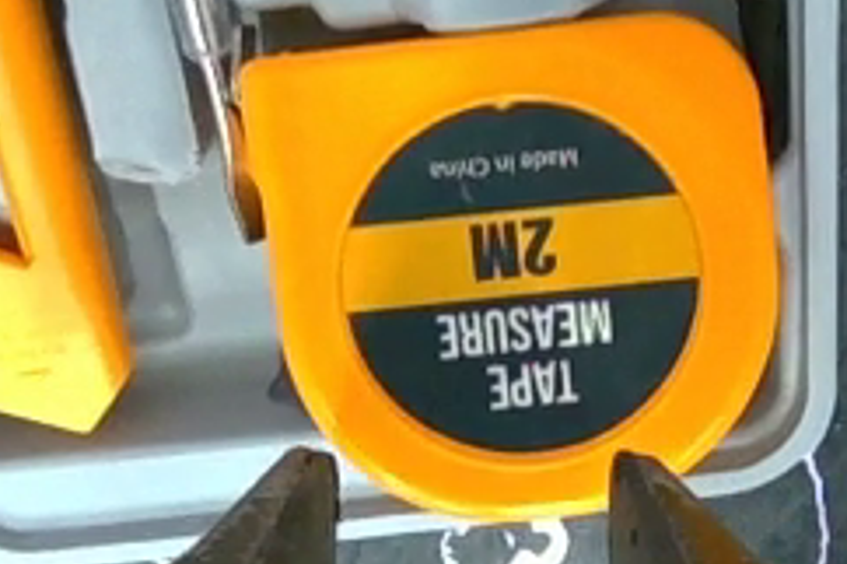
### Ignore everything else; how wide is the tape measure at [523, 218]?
The width across the tape measure at [523, 218] works out to 0.057 m.

